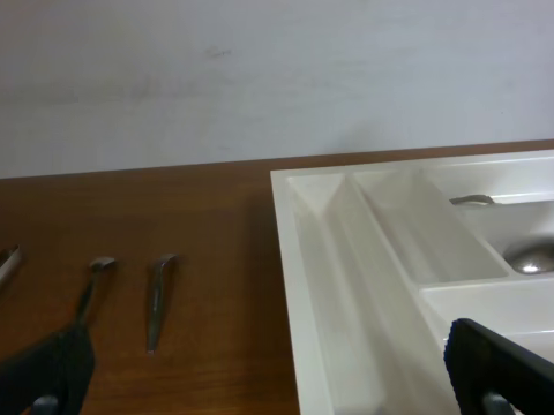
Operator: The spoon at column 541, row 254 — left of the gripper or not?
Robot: no
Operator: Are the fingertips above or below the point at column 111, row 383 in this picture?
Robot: above
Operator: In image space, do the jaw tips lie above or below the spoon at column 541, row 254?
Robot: below
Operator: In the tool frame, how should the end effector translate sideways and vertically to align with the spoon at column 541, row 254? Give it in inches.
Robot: right by 10.5 in and down by 5.1 in
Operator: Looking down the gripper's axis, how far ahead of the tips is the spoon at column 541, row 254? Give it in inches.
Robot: 9.4 in
